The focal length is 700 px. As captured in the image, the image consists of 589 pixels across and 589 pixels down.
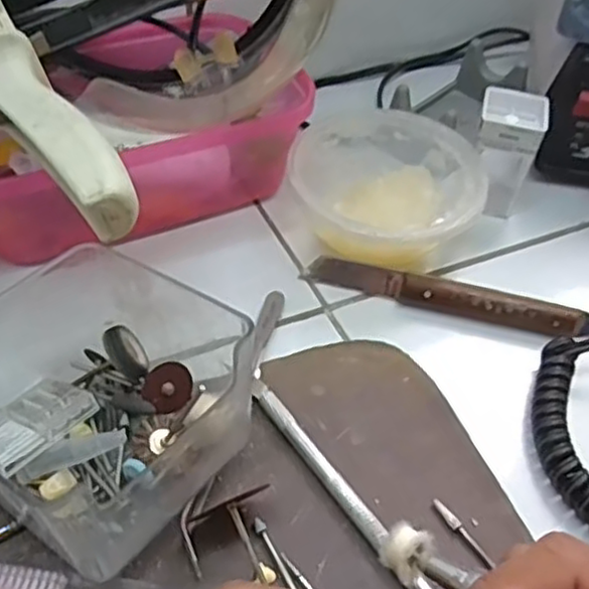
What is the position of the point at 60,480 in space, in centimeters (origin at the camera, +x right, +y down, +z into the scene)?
(-8.9, 7.1, 26.0)

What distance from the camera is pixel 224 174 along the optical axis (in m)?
0.381

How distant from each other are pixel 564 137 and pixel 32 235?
0.999 feet

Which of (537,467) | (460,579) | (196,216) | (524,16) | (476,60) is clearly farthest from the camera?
(524,16)

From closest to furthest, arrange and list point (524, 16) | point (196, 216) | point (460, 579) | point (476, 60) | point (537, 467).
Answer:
point (460, 579) < point (537, 467) < point (196, 216) < point (476, 60) < point (524, 16)

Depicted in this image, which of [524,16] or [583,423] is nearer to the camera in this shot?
[583,423]

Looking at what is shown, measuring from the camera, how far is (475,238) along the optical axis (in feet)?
1.329

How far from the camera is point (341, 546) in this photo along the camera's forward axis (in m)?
0.268

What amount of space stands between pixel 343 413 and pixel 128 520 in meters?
0.107

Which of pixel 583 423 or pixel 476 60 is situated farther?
pixel 476 60

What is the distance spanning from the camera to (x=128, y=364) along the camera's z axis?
28.2 centimetres

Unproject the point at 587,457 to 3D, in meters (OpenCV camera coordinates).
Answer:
(0.143, 0.080, 0.337)

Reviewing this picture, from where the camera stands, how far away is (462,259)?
0.396 metres

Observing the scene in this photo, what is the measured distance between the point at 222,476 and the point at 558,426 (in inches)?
5.83

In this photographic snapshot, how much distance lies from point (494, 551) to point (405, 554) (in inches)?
2.81

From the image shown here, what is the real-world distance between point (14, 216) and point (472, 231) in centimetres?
25.1

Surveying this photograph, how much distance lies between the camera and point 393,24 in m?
0.590

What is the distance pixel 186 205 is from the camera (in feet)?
1.269

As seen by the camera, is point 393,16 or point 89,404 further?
point 393,16

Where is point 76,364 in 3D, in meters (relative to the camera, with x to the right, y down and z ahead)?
(-0.095, 0.031, 0.300)

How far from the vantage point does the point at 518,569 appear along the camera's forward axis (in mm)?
189

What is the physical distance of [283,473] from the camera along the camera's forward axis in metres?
0.287

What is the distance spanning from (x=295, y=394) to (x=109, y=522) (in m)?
0.104
